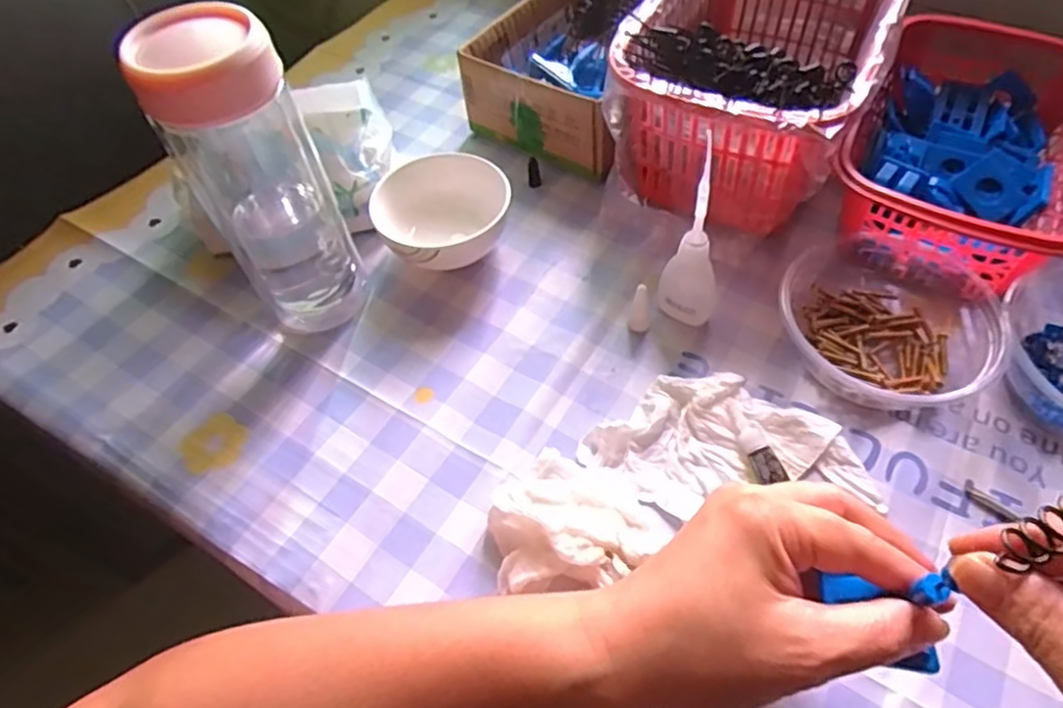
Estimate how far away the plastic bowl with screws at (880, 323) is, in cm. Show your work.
Opposite edges: (782, 319), (1008, 320)
True span ≈ 13.2 cm
Span in pixels = sqrt((1008 - 782)^2 + (320 - 319)^2) = 226 px
Focal length ≈ 660 px
Distance = focal length * true span / span in pixels = 660 * 13.2 / 226 = 38.5 cm
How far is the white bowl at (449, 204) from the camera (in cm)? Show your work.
Opposite edges: (368, 204), (510, 204)
True span ≈ 9.5 cm
Span in pixels = 510 - 368 = 142 px
Distance = focal length * true span / span in pixels = 660 * 9.5 / 142 = 44.2 cm
